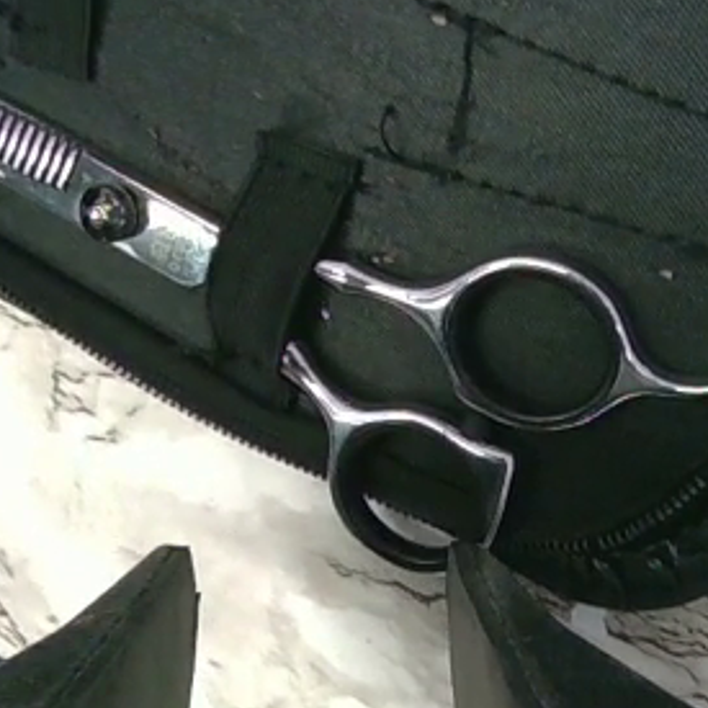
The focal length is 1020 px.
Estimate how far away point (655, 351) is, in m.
0.132
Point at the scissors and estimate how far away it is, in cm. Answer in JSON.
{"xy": [441, 305], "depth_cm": 14.0}
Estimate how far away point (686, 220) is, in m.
0.125
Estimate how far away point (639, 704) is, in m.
0.084
